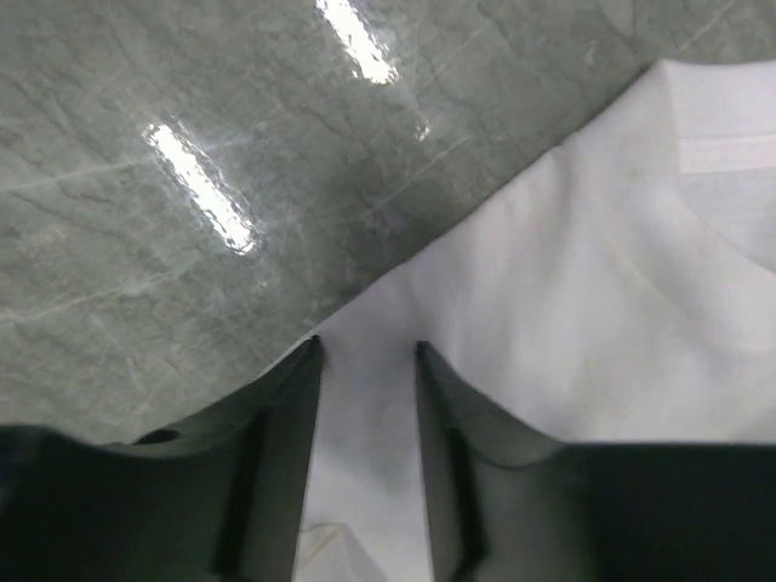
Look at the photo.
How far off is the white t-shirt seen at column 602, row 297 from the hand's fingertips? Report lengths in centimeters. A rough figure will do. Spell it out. Eight centimetres
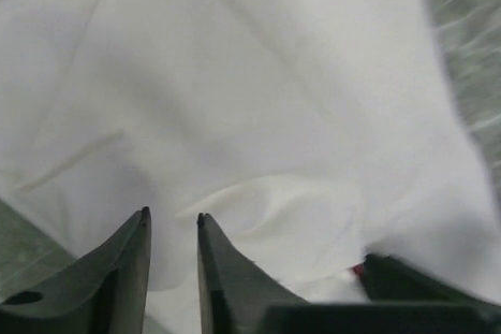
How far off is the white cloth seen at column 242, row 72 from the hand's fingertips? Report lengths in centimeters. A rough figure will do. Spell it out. Eleven centimetres
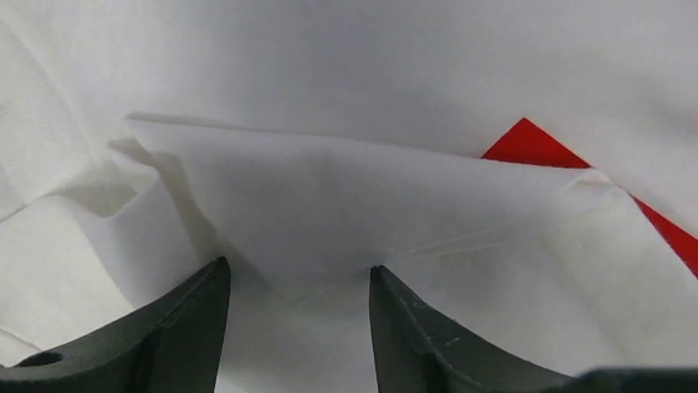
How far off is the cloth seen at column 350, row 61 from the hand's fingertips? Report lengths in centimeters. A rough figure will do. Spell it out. Six centimetres
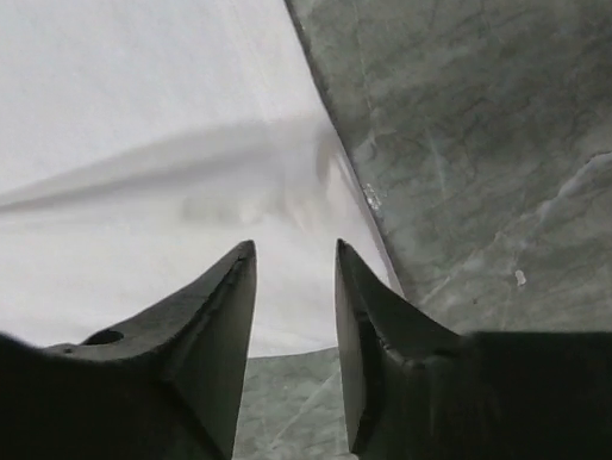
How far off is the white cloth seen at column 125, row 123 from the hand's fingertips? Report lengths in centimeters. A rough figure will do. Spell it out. Eleven centimetres
